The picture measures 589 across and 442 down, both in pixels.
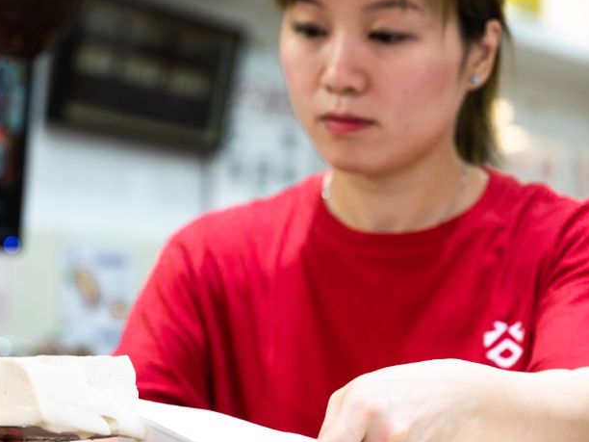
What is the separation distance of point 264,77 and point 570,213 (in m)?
2.15

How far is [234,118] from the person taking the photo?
352 centimetres

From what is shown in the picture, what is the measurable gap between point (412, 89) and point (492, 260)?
0.22 m

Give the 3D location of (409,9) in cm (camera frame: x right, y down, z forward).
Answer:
(13, -24, 148)

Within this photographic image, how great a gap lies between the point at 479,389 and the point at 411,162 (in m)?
0.54

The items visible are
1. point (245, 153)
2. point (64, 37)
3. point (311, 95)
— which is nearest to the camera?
point (311, 95)

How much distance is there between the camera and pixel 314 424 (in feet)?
4.91

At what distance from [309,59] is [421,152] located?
0.18 m

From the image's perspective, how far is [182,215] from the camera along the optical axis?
3.38m

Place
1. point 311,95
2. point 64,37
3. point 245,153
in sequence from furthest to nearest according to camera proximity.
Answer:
1. point 245,153
2. point 64,37
3. point 311,95

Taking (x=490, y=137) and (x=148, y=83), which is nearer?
(x=490, y=137)

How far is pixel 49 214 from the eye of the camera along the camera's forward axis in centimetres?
308

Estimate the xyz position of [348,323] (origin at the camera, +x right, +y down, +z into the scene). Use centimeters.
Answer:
(6, 12, 153)

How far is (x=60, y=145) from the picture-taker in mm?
3102

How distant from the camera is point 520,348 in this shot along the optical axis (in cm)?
149

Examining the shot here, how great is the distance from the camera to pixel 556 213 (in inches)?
61.0

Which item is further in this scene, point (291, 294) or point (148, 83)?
point (148, 83)

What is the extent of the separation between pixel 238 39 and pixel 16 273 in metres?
0.90

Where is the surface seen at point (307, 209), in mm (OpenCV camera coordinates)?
(16, -15, 1626)

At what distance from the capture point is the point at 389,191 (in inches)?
62.6

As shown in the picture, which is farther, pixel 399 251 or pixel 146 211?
pixel 146 211

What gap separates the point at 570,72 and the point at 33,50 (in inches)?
115

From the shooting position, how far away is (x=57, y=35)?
1.93 meters
